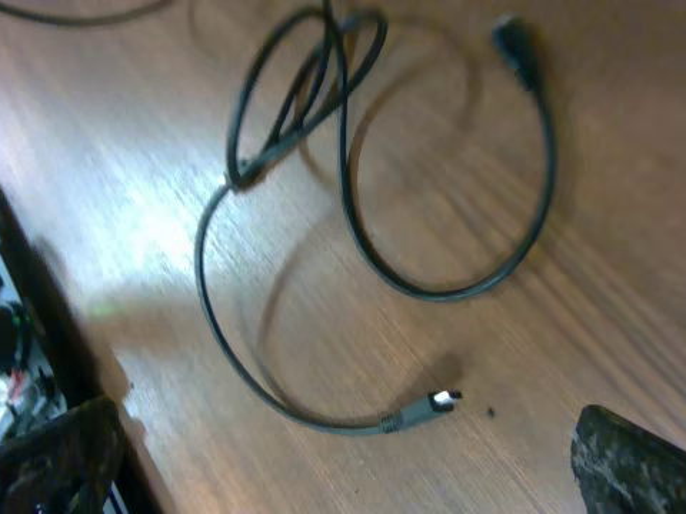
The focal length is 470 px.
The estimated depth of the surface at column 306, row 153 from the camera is 311 mm.
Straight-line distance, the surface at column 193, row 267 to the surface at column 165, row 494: 179 mm.
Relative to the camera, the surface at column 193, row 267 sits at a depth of 358 mm.
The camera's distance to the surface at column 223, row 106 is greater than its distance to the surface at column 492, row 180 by 102 mm.
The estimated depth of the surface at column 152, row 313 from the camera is 379 mm.
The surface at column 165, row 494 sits 362 mm from the camera.
